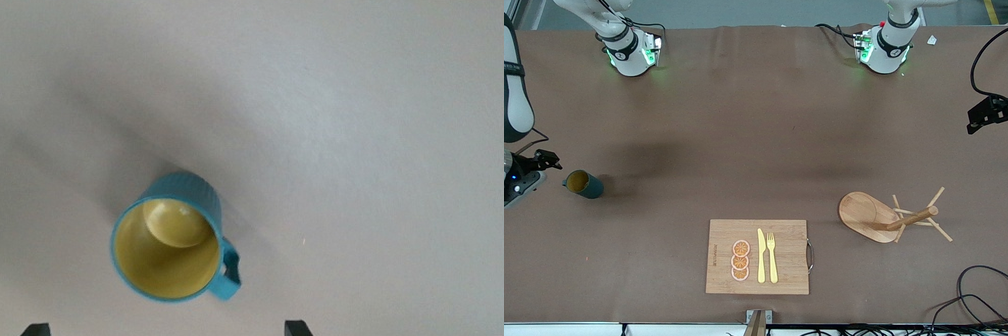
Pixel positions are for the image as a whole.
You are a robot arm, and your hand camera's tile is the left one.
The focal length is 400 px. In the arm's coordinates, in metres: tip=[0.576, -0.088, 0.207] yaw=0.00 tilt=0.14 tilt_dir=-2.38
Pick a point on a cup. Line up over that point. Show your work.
Cup: at (166, 249)
Going straight down, the gripper lands at: (203, 201)
Offset right in the picture ≈ -0.032 m
Offset up in the picture ≈ -0.040 m
Picture right, in the arm's axes = (cos(yaw), sin(yaw)) = (cos(0.00), sin(0.00)) = (1.000, 0.000)
Picture up, in the arm's axes = (-sin(yaw), cos(yaw)) = (0.000, 1.000)
Move = offset right * picture right + offset up * picture up = -0.032 * (1.000, 0.000) + (-0.040) * (0.000, 1.000) = (-0.032, -0.040) m
New position = tip + move = (0.576, -0.088) + (-0.032, -0.040) = (0.544, -0.128) m
Length of the move = sqrt((-0.032)^2 + (-0.040)^2) = 0.051 m
Lined up before moving (within 0.02 m)? 0.051 >= 0.02, so no
